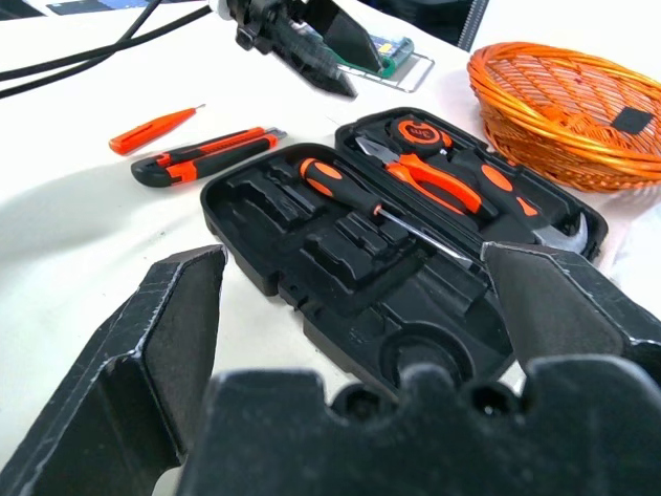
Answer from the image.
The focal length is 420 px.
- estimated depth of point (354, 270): 277 millimeters
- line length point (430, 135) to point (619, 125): 253 millimeters
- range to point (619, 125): 486 millimeters
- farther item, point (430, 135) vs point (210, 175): Point (430, 135)
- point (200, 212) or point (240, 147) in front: Point (200, 212)
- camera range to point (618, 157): 370 millimeters
